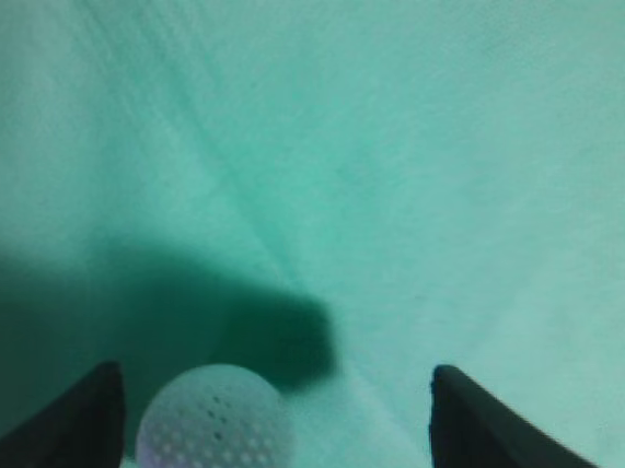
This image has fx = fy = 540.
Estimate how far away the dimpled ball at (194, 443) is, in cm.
14.7
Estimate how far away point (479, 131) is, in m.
0.173
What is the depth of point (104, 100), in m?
0.175
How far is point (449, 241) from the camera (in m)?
0.176
